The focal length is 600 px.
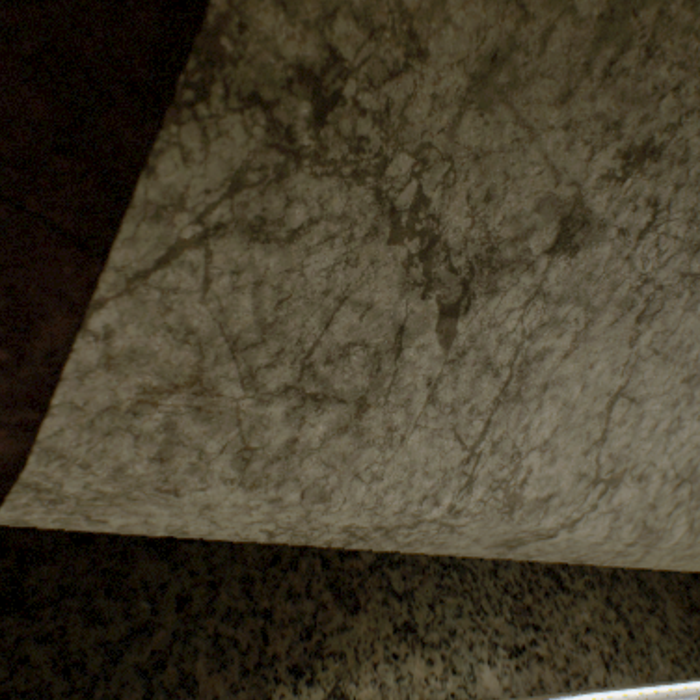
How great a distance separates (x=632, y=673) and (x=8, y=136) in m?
1.92

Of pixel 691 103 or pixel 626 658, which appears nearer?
pixel 691 103

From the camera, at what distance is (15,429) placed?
84cm

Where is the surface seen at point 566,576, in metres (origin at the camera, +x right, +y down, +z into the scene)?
(0.62, 0.63, 1.76)

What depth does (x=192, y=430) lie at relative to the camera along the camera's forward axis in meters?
0.95

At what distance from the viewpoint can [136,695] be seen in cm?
104

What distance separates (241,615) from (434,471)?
448mm

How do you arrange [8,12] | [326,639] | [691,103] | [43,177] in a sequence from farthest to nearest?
[326,639], [691,103], [43,177], [8,12]

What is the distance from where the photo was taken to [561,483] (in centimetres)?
139

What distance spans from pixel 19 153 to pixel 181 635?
846 mm

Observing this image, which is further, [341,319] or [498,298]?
[498,298]

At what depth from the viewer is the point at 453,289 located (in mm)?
1011

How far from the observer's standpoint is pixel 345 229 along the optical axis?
88 cm

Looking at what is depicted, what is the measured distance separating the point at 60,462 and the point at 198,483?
8.2 inches

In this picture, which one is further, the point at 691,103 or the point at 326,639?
the point at 326,639

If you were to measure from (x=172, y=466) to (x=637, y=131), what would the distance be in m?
0.97

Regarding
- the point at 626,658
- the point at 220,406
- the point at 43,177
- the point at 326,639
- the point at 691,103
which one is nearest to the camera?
the point at 43,177

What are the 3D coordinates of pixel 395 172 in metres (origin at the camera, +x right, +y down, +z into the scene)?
(0.07, -0.27, 0.87)

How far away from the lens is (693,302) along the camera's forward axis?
4.19ft

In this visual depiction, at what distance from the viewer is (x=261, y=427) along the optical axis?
3.27 ft

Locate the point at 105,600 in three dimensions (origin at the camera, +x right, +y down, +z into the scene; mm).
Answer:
(-408, 410, 1079)

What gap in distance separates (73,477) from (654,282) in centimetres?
112

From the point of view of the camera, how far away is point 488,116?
878 millimetres
